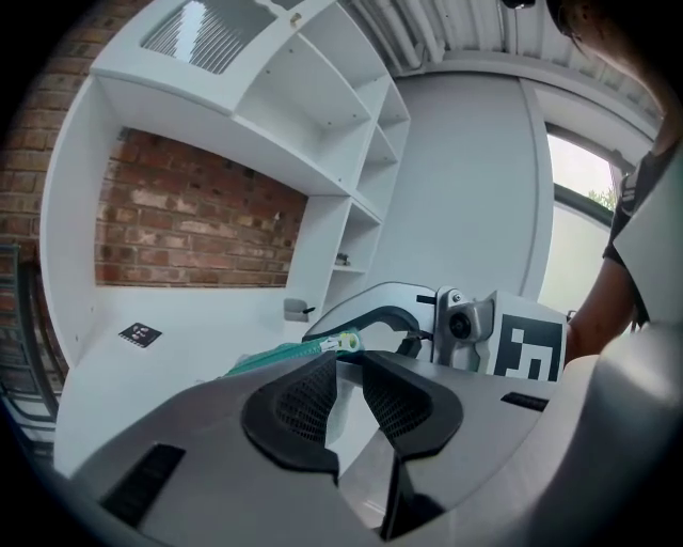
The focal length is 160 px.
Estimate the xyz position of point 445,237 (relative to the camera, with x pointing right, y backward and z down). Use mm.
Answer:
(470, -685, -154)

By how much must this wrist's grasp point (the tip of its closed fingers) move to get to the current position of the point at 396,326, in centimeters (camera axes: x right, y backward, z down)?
(3.8, -2.8, -0.3)

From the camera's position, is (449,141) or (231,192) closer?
(231,192)

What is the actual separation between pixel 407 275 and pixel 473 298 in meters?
0.332

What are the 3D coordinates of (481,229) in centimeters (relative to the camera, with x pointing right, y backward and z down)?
(63.6, -61.3, -19.3)

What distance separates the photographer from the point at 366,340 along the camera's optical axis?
24.81 inches

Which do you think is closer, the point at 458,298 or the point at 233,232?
the point at 458,298

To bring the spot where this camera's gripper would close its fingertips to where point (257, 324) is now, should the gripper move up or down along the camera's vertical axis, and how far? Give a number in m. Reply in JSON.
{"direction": "down", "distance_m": 0.126}

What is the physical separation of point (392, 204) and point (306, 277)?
0.562 m

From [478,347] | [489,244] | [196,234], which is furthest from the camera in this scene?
[489,244]

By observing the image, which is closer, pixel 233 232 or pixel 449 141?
pixel 233 232

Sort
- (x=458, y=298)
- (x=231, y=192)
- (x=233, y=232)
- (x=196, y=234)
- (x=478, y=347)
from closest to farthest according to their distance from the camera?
(x=478, y=347) < (x=458, y=298) < (x=196, y=234) < (x=231, y=192) < (x=233, y=232)

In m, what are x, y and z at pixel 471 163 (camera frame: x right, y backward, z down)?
(0.650, -0.621, -0.552)

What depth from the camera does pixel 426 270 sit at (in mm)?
720

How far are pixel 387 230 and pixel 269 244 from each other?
0.567 meters

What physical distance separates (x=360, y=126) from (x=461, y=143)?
0.618 m

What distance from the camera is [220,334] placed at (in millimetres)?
368

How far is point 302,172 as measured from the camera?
41.1cm

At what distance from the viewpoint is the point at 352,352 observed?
107 mm

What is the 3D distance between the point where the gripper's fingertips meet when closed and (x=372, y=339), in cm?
60.0

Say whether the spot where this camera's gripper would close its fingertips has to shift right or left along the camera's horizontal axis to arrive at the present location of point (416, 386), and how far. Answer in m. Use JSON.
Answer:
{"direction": "right", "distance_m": 0.020}

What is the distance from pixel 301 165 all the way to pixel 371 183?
50.4 cm

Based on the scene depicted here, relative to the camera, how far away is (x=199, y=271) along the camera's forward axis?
459mm

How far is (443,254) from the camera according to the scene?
0.689m

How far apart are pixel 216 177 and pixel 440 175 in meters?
0.974

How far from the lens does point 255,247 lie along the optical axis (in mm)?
615

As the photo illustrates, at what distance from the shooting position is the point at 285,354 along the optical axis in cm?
10.2
